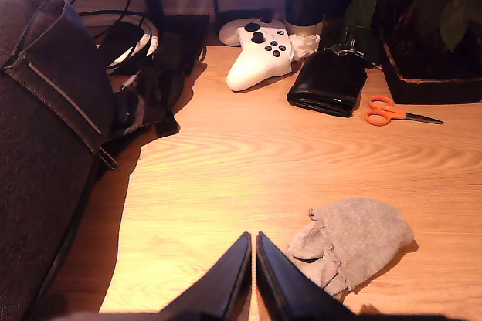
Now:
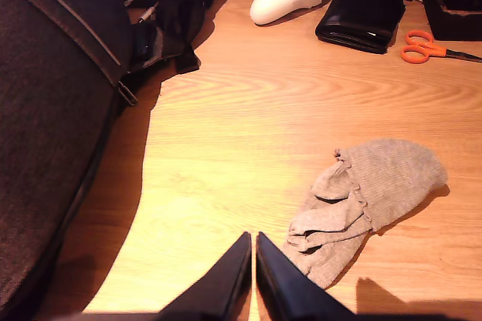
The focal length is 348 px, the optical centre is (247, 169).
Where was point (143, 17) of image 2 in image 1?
[125, 84]
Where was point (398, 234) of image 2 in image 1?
[372, 292]
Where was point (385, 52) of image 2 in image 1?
[351, 115]
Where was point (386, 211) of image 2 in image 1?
[359, 269]
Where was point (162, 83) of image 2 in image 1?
[142, 147]
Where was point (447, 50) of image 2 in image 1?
[407, 113]
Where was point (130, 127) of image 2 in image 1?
[110, 190]
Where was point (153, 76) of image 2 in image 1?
[134, 140]
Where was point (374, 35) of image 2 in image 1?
[340, 100]
